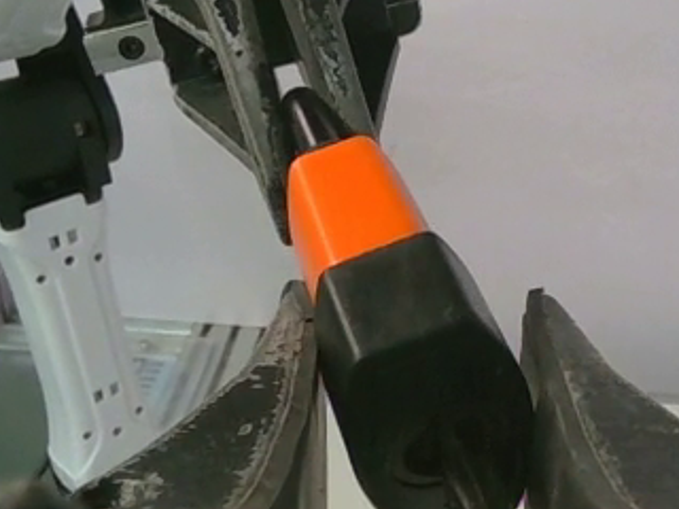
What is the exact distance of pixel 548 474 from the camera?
0.258 ft

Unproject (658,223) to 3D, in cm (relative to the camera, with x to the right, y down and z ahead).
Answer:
(30.0, -2.9, 83.0)

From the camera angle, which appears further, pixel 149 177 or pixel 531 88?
pixel 149 177

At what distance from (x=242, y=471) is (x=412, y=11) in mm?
145

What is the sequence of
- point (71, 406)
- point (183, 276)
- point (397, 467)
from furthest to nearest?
1. point (183, 276)
2. point (71, 406)
3. point (397, 467)

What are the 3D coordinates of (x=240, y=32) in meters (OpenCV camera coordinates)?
(-0.016, -0.037, 0.155)

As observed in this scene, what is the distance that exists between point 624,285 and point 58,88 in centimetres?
57.4

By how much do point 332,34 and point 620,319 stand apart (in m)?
0.806

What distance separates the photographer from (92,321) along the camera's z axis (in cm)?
56.7

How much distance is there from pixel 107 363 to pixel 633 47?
481 millimetres

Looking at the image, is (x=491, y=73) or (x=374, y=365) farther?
(x=491, y=73)

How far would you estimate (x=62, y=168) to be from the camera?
0.526m

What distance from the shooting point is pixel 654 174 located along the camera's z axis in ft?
2.632

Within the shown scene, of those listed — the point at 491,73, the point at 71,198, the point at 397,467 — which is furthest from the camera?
the point at 491,73

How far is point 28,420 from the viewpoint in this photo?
0.866m

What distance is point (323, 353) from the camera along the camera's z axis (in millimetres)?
112

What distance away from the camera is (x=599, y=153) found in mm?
800

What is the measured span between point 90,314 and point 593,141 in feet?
1.501

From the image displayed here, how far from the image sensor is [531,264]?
0.876 meters

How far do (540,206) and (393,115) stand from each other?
16.2 cm

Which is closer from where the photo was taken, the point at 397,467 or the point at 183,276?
the point at 397,467

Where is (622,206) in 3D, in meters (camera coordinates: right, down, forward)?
(0.264, -0.044, 0.826)

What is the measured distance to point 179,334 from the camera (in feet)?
3.140
